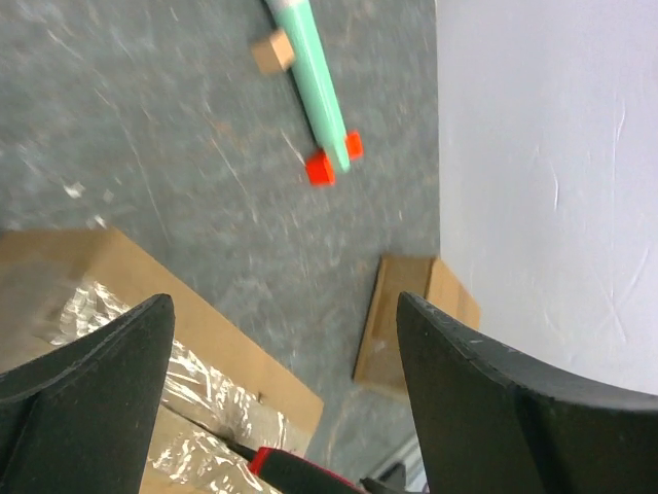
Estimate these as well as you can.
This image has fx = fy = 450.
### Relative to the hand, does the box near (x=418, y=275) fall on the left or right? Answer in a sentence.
I'd say right.

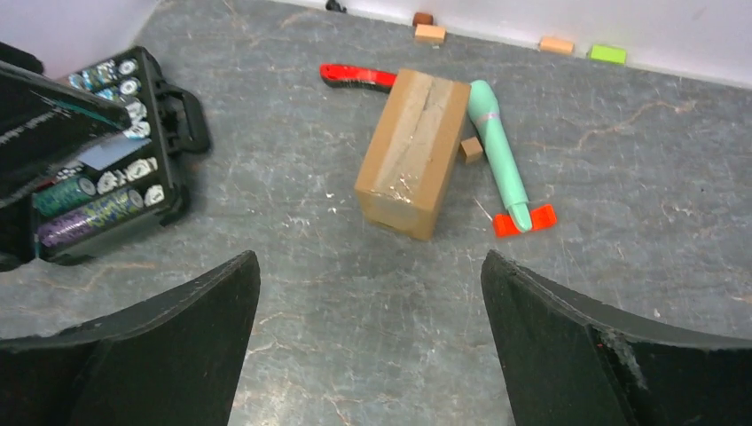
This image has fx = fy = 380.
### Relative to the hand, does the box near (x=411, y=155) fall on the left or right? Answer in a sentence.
I'd say right.

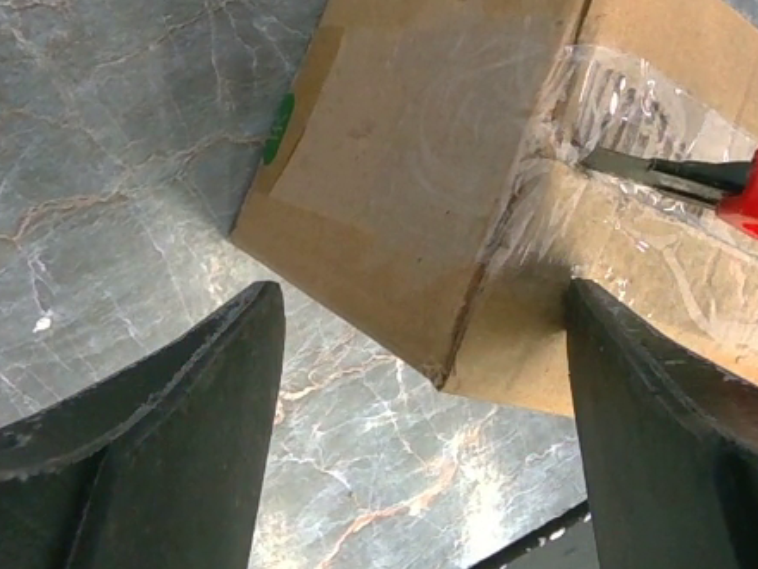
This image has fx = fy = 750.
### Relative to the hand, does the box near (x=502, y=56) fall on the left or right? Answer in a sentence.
I'd say right.

